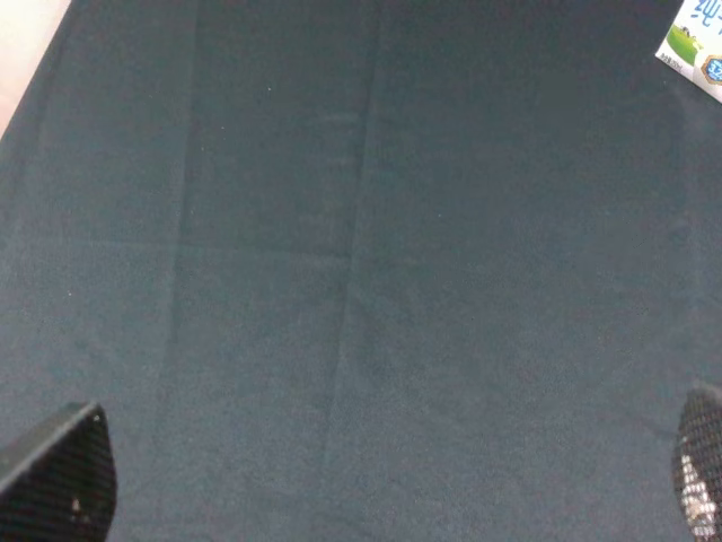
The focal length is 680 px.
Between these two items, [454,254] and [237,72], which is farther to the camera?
[237,72]

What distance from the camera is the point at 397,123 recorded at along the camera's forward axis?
46.0 centimetres

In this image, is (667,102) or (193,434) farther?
(667,102)

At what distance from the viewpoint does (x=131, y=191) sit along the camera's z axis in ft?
1.384

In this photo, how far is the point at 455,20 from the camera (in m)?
0.514

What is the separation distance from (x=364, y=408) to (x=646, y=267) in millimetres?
190

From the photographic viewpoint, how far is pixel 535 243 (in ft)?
1.364

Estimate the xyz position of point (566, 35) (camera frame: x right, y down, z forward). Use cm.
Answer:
(15.2, -17.0, 51.0)

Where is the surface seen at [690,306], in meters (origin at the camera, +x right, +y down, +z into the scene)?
(0.190, 0.023, 0.398)

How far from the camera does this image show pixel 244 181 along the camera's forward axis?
0.430 meters

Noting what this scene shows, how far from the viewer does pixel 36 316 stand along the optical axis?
0.377 meters

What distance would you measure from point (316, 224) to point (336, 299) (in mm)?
53

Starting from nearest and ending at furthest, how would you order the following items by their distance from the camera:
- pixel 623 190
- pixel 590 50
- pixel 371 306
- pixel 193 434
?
1. pixel 193 434
2. pixel 371 306
3. pixel 623 190
4. pixel 590 50

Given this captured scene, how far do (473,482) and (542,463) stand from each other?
3.7 centimetres

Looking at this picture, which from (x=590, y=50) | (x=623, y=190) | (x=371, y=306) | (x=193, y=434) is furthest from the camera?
(x=590, y=50)

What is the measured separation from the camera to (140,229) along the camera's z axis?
1.338 feet

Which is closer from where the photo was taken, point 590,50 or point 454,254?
point 454,254

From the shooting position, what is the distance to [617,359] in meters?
0.379

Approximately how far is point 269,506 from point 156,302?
129mm

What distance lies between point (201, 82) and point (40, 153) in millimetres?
113

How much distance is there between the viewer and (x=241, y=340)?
37.5 centimetres

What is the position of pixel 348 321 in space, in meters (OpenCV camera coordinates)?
(-0.007, 0.031, 0.383)

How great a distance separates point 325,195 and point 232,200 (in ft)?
0.186
